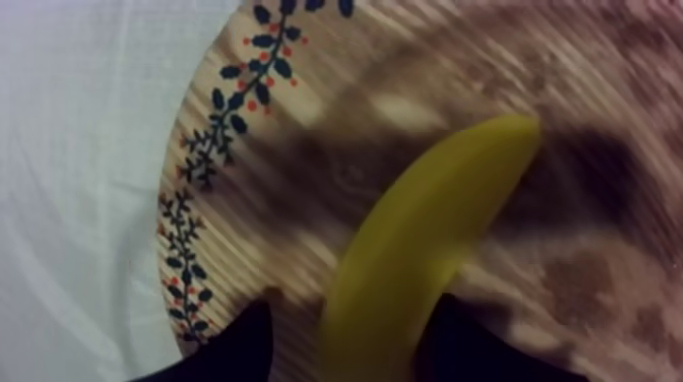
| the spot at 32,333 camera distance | 27.3 cm |
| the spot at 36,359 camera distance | 28.3 cm |
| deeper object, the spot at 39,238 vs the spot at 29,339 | the spot at 29,339 |
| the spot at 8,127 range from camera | 21.0 cm |
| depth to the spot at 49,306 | 24.7 cm |
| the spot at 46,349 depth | 27.1 cm |
